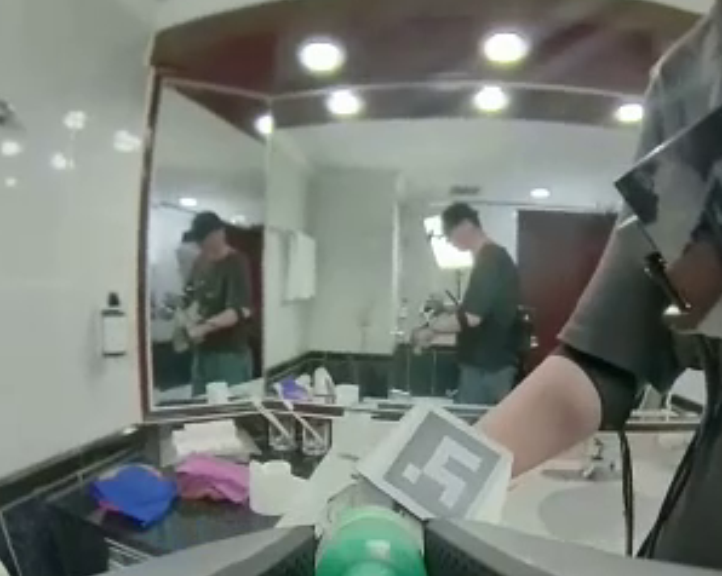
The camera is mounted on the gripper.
<question>In this photo, does pixel [546, 265] lie less than 3600 mm from the point the shot was taken from?
[a] No
[b] Yes</question>
<answer>b</answer>
<question>Find the distance between pixel [478, 260] and pixel [304, 20].
[a] 1027 mm
[b] 1672 mm
[c] 631 mm</question>
<answer>b</answer>
<question>Pixel [478, 260] further away than pixel [536, 557]?
[a] Yes
[b] No</question>
<answer>a</answer>
<question>How much distance separates the camera from pixel [35, 265]?
[a] 277 mm
[b] 648 mm
[c] 424 mm</question>
<answer>b</answer>
<question>pixel [476, 235] further from lens than pixel [304, 20]
[a] No
[b] Yes</question>
<answer>b</answer>
<question>how far pixel [536, 557] from pixel [546, 265]
[a] 2413 mm
[b] 4450 mm
[c] 1309 mm</question>
<answer>a</answer>
<question>In this image, is pixel [611, 98] over 600 mm away from the camera?
[a] No
[b] Yes</question>
<answer>b</answer>
